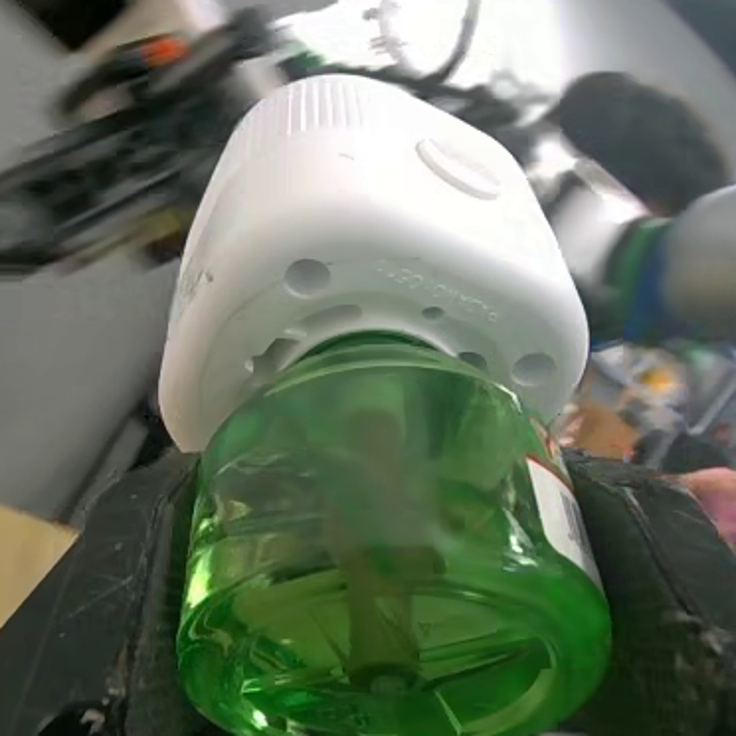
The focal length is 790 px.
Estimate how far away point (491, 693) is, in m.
0.080
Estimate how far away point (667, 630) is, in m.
0.065
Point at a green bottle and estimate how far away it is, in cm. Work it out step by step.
Position in the image: (396, 604)
Endpoints: (190, 549), (588, 549)
Size in the image = 588 - 190 = 398 px
Real size ≈ 3.8 cm
Distance from the camera = focal length * real size / size in the image = 790 * 3.8 / 398 = 7.5 cm
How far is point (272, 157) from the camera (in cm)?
10.2
